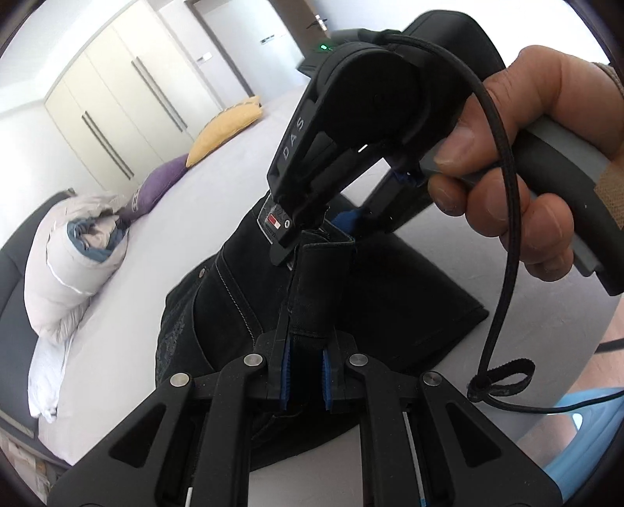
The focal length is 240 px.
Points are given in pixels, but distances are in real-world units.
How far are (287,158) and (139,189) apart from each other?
1233mm

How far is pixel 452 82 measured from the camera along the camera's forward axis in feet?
0.195

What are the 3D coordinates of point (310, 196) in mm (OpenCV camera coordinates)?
(2, -32, 126)

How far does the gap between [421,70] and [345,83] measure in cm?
2.9

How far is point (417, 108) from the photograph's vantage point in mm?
75

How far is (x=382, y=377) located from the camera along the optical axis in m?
0.069

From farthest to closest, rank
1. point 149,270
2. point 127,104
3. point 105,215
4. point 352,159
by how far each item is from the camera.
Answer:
point 127,104
point 105,215
point 149,270
point 352,159

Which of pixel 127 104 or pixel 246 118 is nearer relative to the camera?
pixel 246 118

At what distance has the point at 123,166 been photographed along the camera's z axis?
6.595 feet

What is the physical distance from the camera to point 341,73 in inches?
2.67

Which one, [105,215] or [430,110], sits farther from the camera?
[105,215]

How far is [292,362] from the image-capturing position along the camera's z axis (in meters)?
0.094

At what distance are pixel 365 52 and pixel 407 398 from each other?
0.385 ft

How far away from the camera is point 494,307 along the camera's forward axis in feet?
0.414

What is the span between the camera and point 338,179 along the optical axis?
119 millimetres

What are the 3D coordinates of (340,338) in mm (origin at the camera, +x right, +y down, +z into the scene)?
(14, 33, 95)

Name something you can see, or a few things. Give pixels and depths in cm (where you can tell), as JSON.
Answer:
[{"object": "red-and-white label", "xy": [273, 223]}, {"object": "white bed", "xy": [128, 331], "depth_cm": 34.0}, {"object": "rolled grey-and-blue duvet", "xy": [74, 265]}, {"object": "purple pillow", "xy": [160, 185], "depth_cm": 93.2}, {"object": "yellow pillow", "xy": [226, 128], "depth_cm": 95.4}]

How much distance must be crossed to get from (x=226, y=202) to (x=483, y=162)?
1.544 feet
